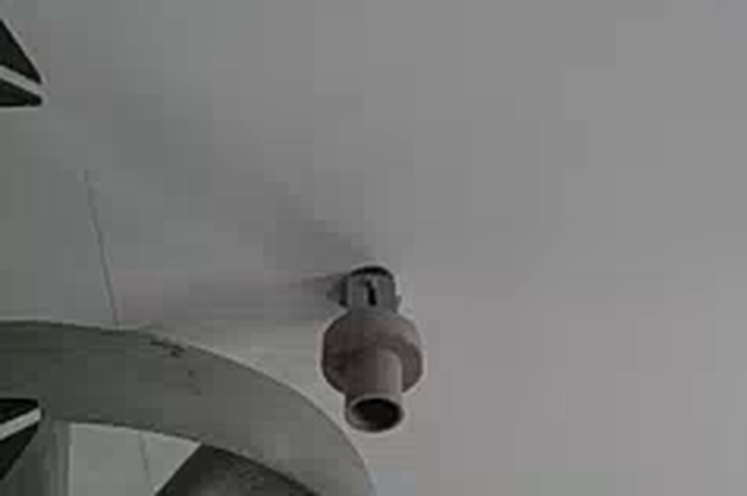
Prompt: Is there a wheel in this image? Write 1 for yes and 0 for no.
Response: 1

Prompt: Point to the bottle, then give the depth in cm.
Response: The camera can't see the bottle from here.

